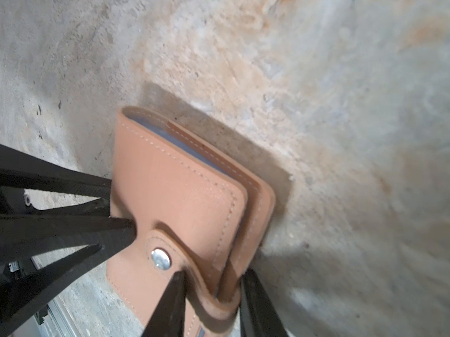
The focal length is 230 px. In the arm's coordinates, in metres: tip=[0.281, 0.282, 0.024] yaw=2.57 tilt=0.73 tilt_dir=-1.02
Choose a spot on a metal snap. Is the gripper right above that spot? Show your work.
Metal snap: at (160, 257)
Spot straight below the gripper: (209, 286)
Offset right in the image ~ -0.023 m
Offset up in the image ~ 0.006 m
Image right, in the arm's axes = (cos(yaw), sin(yaw)) = (cos(2.57), sin(2.57)) = (-0.841, 0.541)
Image up, in the arm's axes = (-sin(yaw), cos(yaw)) = (-0.541, -0.841)
Move = offset right * image right + offset up * image up = -0.023 * (-0.841, 0.541) + 0.006 * (-0.541, -0.841) = (0.016, -0.017) m
Target = tip + move = (0.281, 0.282) + (0.016, -0.017) = (0.297, 0.265) m
Distance to move = sqrt(0.016**2 + (-0.017)**2) = 0.023 m
Lined up (within 0.02 m)? 0.023 >= 0.02, so no
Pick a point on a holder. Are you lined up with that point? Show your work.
Holder: at (179, 186)
Spot straight below the gripper: (209, 286)
Offset right in the image ~ -0.011 m
Offset up in the image ~ 0.037 m
Image right, in the arm's axes = (cos(yaw), sin(yaw)) = (cos(2.57), sin(2.57)) = (-0.841, 0.541)
Image up, in the arm's axes = (-sin(yaw), cos(yaw)) = (-0.541, -0.841)
Move = offset right * image right + offset up * image up = -0.011 * (-0.841, 0.541) + 0.037 * (-0.541, -0.841) = (-0.011, -0.037) m
Target = tip + move = (0.281, 0.282) + (-0.011, -0.037) = (0.270, 0.245) m
Distance to move = sqrt((-0.011)**2 + (-0.037)**2) = 0.039 m
Lined up (within 0.02 m)? 0.039 >= 0.02, so no
